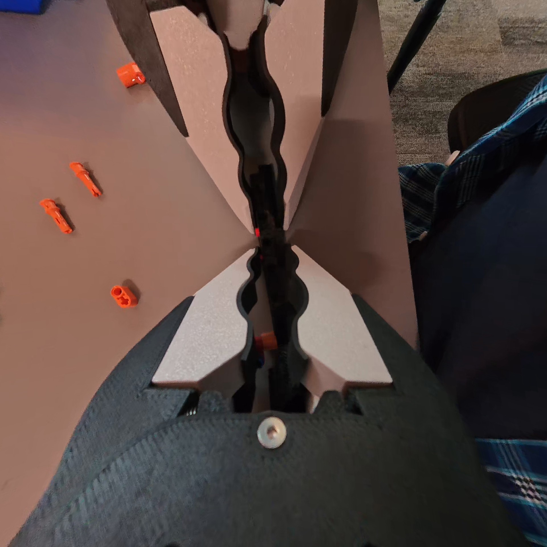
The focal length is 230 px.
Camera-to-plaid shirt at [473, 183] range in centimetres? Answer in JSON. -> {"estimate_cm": 16.7}
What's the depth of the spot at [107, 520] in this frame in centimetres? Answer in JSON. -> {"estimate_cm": 3.8}
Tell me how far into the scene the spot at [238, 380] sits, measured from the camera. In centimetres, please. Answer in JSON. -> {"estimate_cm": 7.3}
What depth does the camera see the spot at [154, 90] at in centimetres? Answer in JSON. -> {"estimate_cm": 9.8}
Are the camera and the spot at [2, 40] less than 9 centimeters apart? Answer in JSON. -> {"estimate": false}
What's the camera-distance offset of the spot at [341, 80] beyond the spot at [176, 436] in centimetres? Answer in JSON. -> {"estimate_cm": 12.6}
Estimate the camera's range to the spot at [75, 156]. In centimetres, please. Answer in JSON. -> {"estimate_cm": 15.9}
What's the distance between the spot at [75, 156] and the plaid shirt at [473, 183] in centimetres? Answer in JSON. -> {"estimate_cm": 28.3}
